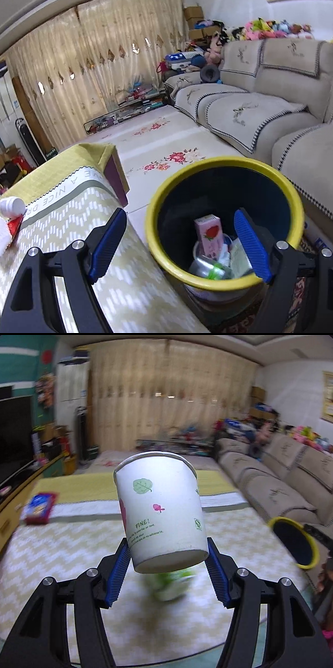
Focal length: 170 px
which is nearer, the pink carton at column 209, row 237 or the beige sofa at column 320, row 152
Going with the pink carton.
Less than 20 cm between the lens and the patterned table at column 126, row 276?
Yes
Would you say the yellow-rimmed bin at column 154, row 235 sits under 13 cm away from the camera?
No
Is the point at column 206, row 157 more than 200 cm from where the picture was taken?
No
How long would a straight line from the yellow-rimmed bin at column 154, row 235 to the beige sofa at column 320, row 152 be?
Best guess: 72.0 cm.
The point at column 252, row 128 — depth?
Maybe 82.6 cm.
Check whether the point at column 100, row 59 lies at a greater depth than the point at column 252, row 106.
Yes
